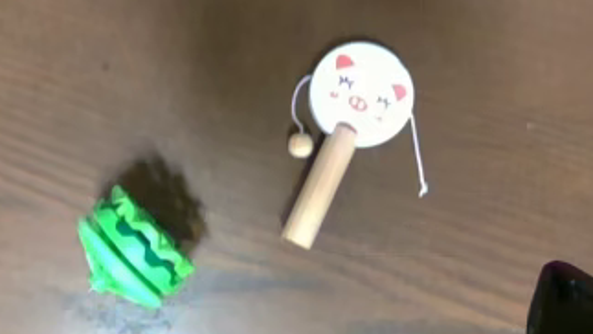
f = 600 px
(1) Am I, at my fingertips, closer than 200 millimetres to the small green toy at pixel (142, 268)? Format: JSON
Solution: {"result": true}
